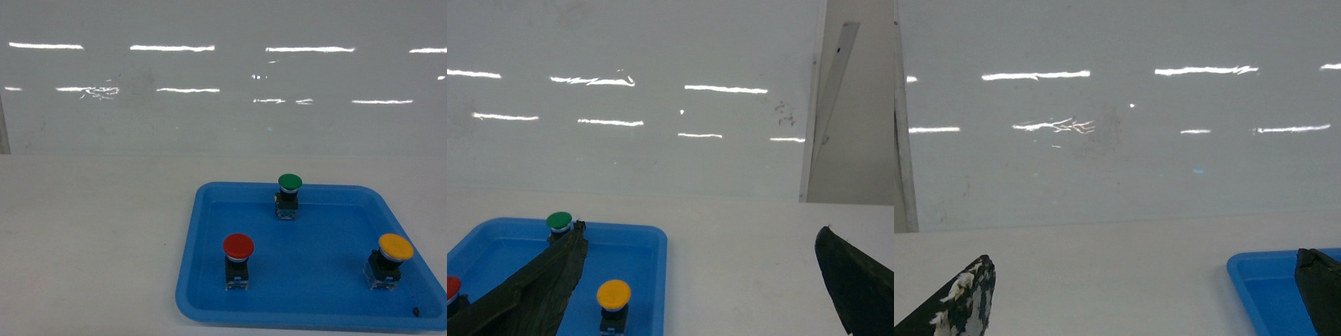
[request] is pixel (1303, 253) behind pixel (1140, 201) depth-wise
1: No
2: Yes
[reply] 1
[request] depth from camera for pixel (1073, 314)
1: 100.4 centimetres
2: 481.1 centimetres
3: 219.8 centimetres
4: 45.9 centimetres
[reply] 4
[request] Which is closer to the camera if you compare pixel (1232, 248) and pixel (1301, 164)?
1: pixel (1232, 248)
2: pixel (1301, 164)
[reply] 1
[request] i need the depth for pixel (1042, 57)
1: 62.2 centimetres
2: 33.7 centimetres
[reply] 1
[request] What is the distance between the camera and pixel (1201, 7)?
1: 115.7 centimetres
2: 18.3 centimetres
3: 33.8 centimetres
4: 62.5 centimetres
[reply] 4
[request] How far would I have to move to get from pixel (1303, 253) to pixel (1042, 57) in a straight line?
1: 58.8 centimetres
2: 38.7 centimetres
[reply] 1
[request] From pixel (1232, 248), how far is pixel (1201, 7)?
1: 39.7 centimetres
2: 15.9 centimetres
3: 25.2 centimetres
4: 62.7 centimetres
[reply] 1
